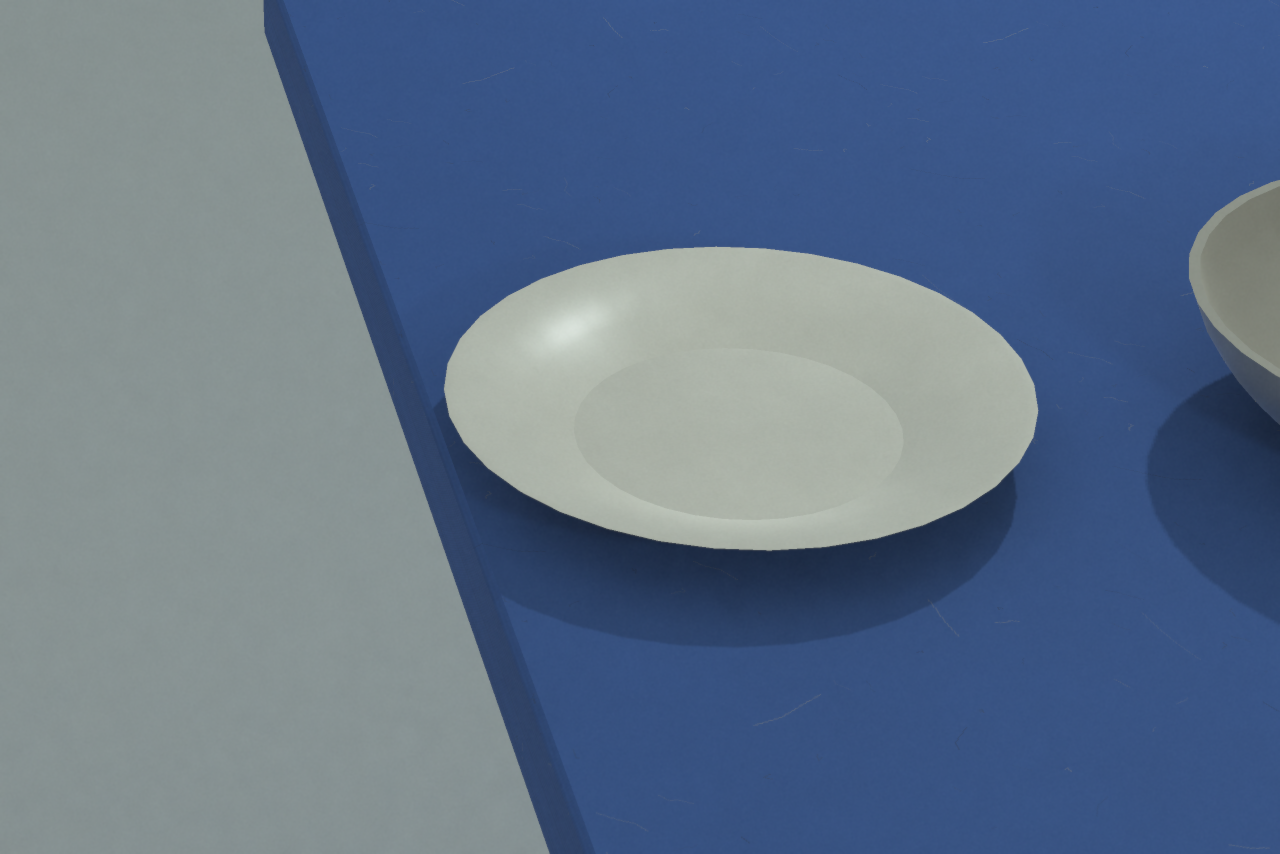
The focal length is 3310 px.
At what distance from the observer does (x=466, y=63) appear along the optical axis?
1066mm

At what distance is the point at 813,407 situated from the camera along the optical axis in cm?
88.0

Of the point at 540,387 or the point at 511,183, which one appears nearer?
the point at 540,387

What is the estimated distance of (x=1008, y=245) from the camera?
97.0cm

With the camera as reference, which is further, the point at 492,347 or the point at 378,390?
the point at 378,390

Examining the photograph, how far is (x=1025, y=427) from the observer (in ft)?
2.782

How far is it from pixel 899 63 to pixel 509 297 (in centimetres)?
22.9

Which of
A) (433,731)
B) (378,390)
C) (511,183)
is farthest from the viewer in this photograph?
(378,390)

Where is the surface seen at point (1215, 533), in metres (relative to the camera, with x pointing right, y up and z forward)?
(0.146, -0.027, 0.840)

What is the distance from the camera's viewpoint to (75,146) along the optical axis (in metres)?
2.402

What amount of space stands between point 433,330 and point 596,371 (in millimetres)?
55

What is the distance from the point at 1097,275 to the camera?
3.135ft

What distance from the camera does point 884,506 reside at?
825mm

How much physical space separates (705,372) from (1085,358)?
4.23 inches

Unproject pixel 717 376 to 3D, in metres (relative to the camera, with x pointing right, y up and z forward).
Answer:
(0.021, 0.014, 0.892)

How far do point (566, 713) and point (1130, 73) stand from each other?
0.398 m

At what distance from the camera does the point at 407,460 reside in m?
2.047

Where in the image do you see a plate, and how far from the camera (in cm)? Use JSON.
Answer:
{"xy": [741, 398], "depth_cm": 88.2}
